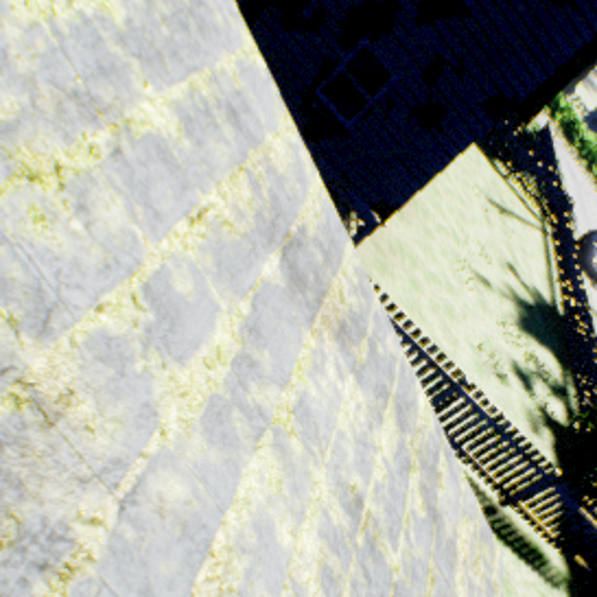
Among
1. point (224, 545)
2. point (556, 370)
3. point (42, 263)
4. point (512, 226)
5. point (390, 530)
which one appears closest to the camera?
point (42, 263)

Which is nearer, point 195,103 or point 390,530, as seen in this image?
point 195,103

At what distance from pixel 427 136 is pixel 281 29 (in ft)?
12.2

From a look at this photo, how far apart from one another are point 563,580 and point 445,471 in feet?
43.0

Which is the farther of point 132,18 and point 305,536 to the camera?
point 132,18

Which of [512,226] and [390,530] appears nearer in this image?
[390,530]

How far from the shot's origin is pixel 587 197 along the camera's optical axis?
59.5 meters

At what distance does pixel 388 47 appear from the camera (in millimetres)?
15648

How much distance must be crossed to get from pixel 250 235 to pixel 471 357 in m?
17.1

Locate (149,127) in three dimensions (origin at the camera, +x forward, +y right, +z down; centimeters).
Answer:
(266, -48, -55)

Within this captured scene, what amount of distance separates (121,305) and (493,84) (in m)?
14.7

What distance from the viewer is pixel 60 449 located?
174cm

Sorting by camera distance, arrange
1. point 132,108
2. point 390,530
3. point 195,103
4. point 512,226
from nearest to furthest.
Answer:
point 132,108, point 195,103, point 390,530, point 512,226

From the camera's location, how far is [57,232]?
204 cm

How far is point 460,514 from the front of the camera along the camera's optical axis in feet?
14.2

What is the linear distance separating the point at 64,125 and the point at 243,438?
108 cm

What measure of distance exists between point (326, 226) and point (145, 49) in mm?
1364

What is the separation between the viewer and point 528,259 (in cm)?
3105

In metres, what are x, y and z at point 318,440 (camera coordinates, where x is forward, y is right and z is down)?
(2.92, 0.09, 0.61)

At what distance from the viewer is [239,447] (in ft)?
7.85

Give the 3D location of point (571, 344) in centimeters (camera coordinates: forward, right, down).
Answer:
(2700, 1103, 185)

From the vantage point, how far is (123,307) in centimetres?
215

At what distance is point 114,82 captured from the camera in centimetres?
257
